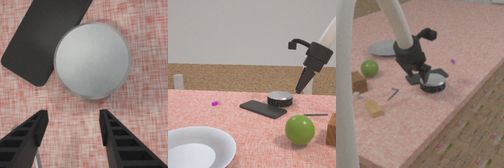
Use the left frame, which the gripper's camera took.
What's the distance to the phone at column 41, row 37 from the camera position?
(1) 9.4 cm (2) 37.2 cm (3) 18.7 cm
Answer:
3
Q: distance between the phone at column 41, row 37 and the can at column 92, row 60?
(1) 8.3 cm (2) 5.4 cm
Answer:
1
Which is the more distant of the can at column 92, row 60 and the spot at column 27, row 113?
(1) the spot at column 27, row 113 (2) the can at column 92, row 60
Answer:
1
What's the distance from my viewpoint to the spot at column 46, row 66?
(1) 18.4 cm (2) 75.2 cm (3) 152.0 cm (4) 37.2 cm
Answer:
1
